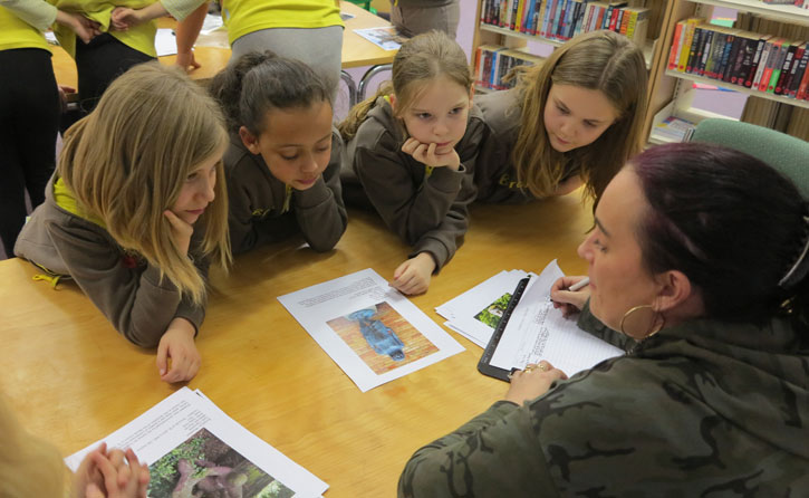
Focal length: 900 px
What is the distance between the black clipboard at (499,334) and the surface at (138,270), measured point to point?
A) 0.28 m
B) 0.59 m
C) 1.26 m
B)

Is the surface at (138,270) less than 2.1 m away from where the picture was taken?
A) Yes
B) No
A)

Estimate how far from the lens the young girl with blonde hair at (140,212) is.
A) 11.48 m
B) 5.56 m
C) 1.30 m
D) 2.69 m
C)

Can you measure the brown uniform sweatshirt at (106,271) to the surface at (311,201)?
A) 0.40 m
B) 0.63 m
A)

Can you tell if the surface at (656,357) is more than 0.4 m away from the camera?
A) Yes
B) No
A)

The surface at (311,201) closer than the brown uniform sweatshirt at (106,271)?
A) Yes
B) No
B)

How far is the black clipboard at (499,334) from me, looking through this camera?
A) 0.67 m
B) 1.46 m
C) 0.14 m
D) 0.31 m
B)

